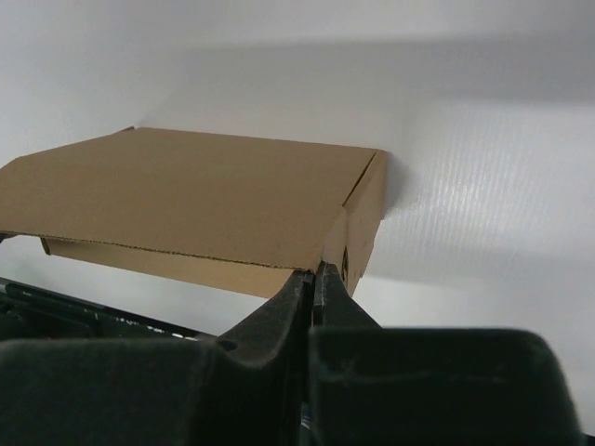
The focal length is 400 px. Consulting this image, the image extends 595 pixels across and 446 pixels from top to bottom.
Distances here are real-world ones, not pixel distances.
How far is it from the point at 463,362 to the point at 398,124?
0.218m

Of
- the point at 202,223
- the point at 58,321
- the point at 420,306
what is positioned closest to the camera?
the point at 202,223

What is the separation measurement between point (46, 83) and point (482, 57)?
0.298 m

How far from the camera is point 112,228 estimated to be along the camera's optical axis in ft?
0.542

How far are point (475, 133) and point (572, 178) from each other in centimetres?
6.0

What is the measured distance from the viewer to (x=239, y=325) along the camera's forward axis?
8.8cm

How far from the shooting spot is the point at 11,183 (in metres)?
0.203

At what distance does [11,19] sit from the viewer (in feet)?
0.963

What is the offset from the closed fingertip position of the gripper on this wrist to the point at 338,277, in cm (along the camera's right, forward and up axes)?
(0.4, -2.8, 0.2)

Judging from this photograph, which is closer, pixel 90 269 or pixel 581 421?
pixel 581 421

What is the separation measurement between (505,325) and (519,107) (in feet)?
0.493

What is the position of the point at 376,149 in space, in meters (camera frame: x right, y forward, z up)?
(0.048, 0.243, 0.045)

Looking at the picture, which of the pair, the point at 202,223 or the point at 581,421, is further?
the point at 581,421

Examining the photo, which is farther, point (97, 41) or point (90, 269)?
point (90, 269)

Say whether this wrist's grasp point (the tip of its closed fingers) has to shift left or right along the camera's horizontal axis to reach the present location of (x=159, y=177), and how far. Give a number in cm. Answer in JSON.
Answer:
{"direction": "left", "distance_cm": 7.2}

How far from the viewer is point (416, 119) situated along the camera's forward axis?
0.748ft

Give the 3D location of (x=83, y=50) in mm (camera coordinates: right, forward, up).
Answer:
(-144, 285, 117)

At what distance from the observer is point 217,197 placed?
177 mm

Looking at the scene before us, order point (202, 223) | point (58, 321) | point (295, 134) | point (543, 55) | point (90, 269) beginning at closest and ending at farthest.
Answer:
1. point (202, 223)
2. point (543, 55)
3. point (295, 134)
4. point (90, 269)
5. point (58, 321)

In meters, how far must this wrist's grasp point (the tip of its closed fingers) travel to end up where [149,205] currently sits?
0.078

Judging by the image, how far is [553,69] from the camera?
0.193m

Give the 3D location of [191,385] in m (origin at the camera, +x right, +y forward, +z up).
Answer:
(-0.008, 0.032, -0.013)

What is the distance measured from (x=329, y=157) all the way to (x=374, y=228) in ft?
0.175

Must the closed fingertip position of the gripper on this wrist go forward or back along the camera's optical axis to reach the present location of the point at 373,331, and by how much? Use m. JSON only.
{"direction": "back", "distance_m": 0.116}

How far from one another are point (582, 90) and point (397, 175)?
0.351 ft

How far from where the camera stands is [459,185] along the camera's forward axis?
0.236 meters

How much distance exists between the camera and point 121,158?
0.220 meters
